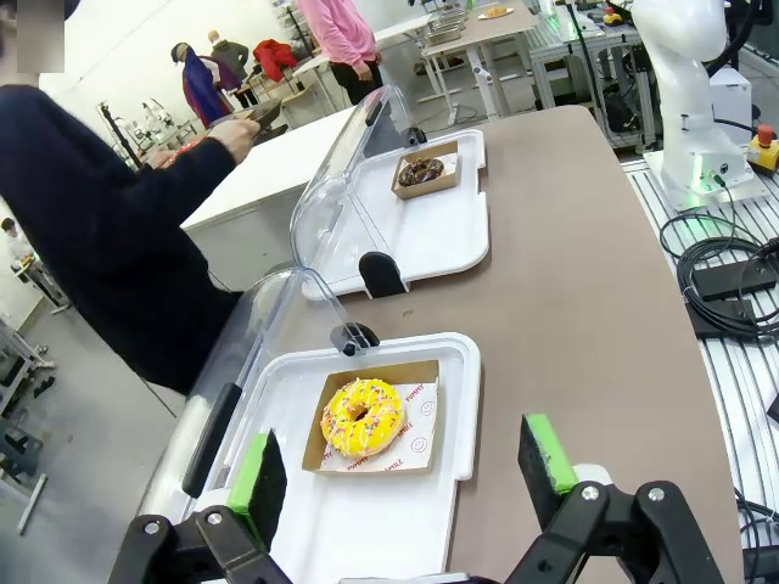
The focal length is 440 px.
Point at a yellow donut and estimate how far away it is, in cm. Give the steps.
Location: (363, 414)
Opposite edges: (338, 451), (388, 385)
Span in pixels = √((388 − 338)² + (451 − 385)²) = 83 px
True span ≈ 9.0 cm
Distance = focal length × true span ÷ span in pixels = 440 × 9.0 ÷ 83 = 47.7 cm
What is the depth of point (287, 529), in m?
0.417
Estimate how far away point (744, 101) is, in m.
1.088
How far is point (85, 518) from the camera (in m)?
1.709
